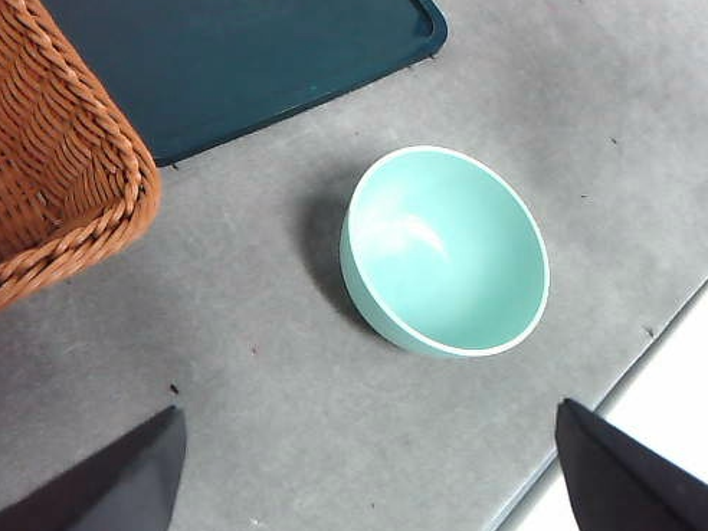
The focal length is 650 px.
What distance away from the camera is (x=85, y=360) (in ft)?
0.994

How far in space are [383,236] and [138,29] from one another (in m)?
0.185

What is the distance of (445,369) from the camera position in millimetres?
376

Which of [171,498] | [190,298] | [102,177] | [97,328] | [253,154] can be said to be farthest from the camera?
[253,154]

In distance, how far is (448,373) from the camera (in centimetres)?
37.6

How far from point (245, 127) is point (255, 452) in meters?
0.182

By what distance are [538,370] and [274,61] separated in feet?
0.832

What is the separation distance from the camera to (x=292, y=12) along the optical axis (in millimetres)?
434

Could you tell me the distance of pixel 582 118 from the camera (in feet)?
1.683

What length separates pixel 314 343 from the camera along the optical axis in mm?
350

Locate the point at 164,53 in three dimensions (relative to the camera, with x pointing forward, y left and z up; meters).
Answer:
(0.382, 0.109, 0.122)

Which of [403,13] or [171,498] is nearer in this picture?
[171,498]

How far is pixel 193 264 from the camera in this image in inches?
13.43

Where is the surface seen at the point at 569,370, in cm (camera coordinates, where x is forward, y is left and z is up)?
(41.0, -13.6, -6.7)

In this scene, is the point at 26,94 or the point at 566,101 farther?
the point at 566,101

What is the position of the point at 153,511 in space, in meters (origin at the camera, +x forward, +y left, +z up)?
(0.108, 0.033, -0.040)

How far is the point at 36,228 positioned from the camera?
12.20 inches

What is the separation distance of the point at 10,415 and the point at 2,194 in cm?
10.1

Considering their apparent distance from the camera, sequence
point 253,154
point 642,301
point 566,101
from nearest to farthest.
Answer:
1. point 253,154
2. point 642,301
3. point 566,101

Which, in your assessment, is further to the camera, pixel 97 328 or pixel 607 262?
pixel 607 262

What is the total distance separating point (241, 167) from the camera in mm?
375

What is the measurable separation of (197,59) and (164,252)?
0.126 metres

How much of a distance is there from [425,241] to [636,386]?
0.171 meters
